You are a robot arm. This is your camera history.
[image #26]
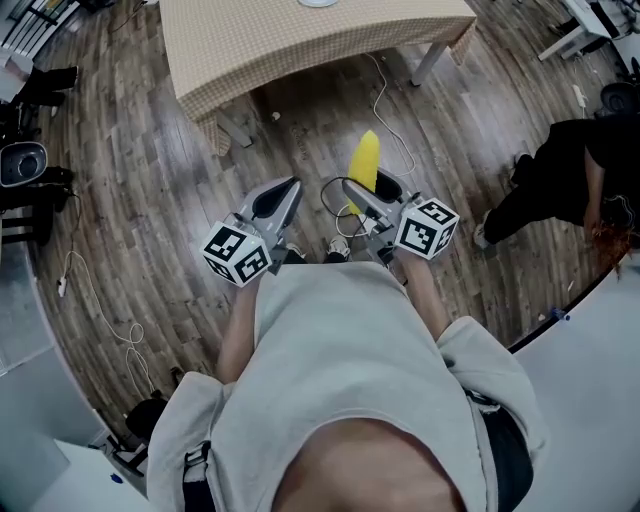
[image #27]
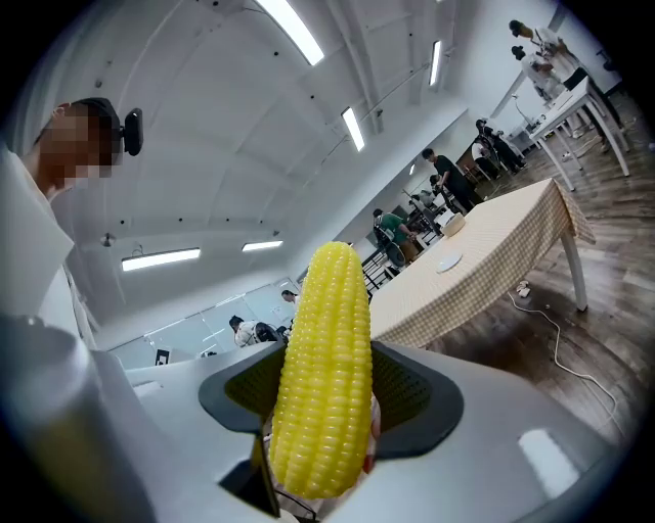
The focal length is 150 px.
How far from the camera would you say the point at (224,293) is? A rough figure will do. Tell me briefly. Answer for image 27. About 3.2 m from the camera.
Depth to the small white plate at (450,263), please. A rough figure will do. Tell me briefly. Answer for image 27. Depth: 0.6 m.
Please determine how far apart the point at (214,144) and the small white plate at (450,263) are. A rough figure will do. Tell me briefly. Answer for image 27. I get 3.2 m.
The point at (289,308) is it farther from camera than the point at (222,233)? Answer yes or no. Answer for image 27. Yes.
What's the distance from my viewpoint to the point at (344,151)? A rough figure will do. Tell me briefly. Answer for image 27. I'd estimate 3.7 m.
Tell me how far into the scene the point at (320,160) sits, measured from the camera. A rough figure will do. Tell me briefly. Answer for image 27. 3.6 m.
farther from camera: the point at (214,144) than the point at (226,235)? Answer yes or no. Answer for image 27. No.
